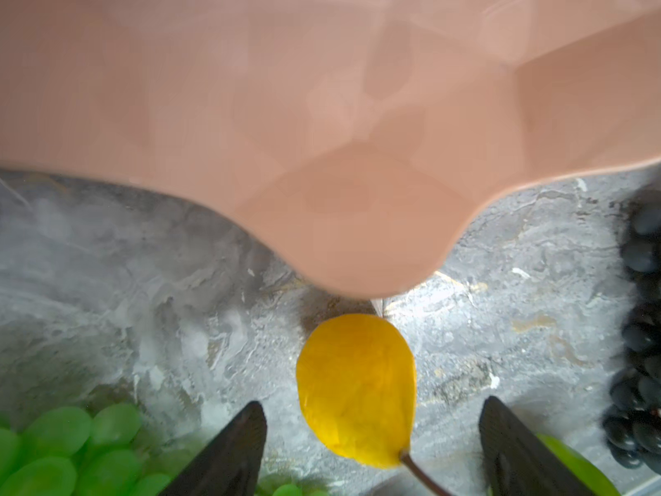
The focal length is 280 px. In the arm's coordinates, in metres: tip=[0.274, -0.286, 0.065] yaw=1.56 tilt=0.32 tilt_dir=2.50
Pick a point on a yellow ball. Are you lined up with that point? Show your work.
Yellow ball: at (356, 386)
Going straight down, the gripper lands at: (369, 412)
Gap right in the image ≈ -0.003 m
Gap up in the image ≈ 0.005 m
Image right, in the arm's axes = (cos(yaw), sin(yaw)) = (cos(1.56), sin(1.56)) = (0.011, 1.000)
Image up, in the arm's axes = (-sin(yaw), cos(yaw)) = (-1.000, 0.011)
Move = gap right * image right + gap up * image up = -0.003 * (0.011, 1.000) + 0.005 * (-1.000, 0.011) = (-0.005, -0.003) m
New position = tip + move = (0.274, -0.286) + (-0.005, -0.003) = (0.269, -0.289) m
Length of the move = sqrt((-0.005)^2 + (-0.003)^2) = 0.006 m
Lined up (within 0.02 m)? 0.006 < 0.02, so yes
